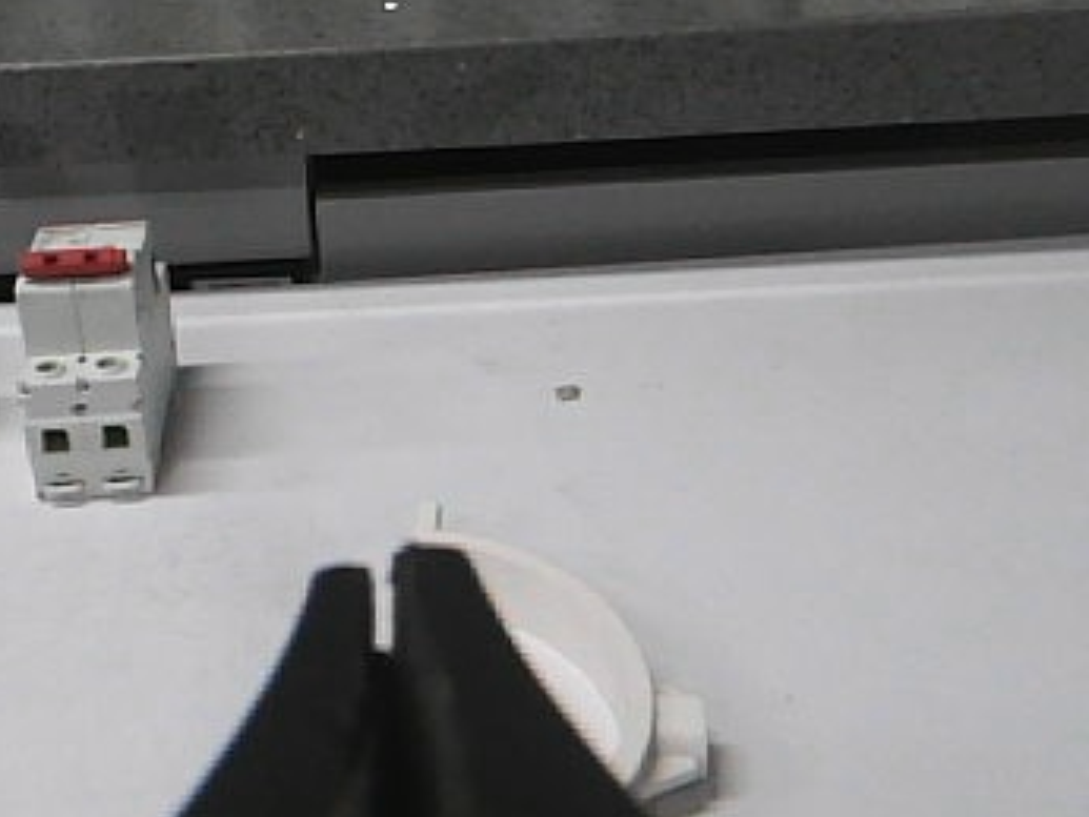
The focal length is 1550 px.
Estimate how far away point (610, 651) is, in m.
0.366
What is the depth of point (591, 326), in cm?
54.0
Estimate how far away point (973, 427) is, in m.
0.472
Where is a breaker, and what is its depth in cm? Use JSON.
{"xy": [93, 288], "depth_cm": 44.8}
